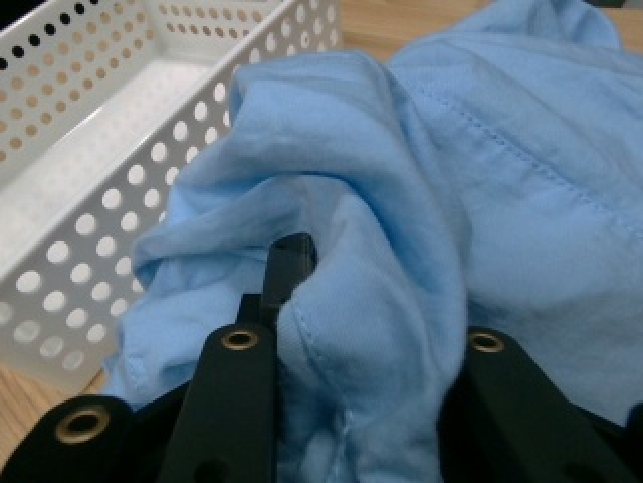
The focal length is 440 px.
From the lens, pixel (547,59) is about 12.3 cm away.
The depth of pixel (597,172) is 9.6 cm.
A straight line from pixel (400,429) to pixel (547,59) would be 10.8 cm long.
